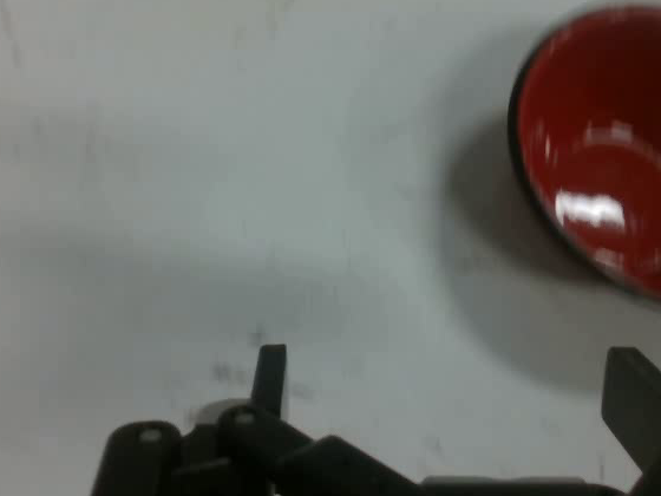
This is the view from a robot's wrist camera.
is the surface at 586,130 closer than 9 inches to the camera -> No
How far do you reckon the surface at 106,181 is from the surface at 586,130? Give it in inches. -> 8.2 inches
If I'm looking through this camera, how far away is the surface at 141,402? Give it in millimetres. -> 274 millimetres
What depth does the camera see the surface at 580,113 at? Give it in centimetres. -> 31.0 centimetres
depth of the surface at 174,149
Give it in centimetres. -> 31.3 centimetres
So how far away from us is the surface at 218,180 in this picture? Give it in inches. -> 12.2 inches
